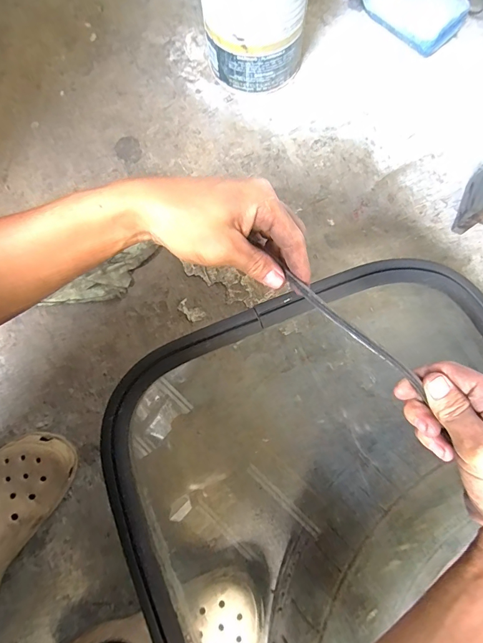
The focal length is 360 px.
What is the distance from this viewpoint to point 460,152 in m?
0.593

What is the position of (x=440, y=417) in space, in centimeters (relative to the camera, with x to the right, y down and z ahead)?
(12.4, 5.9, 22.5)

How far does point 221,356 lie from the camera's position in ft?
1.710

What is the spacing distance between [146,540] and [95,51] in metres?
0.782

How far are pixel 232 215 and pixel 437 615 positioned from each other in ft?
0.852

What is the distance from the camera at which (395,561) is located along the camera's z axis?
0.314 meters

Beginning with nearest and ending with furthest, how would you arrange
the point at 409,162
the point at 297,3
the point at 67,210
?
the point at 67,210, the point at 297,3, the point at 409,162

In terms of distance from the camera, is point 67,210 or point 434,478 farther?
point 434,478

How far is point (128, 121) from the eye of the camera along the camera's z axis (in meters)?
0.635

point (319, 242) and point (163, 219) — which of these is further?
point (319, 242)

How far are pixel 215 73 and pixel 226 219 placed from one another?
1.824 ft

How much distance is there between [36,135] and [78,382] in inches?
17.97

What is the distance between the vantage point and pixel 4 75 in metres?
0.652

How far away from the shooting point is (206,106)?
622mm

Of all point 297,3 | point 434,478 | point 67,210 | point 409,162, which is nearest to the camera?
point 67,210

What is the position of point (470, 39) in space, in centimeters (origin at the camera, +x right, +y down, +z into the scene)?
(42.3, -52.2, 64.3)

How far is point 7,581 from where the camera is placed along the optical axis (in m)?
0.476

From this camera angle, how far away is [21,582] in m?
0.477

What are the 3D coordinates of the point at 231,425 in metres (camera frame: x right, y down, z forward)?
(-0.014, 0.142, 0.505)

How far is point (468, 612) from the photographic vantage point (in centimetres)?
20.2

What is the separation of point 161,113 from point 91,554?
2.239 feet

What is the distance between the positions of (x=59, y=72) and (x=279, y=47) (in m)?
0.392

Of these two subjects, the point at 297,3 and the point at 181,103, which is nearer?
the point at 297,3
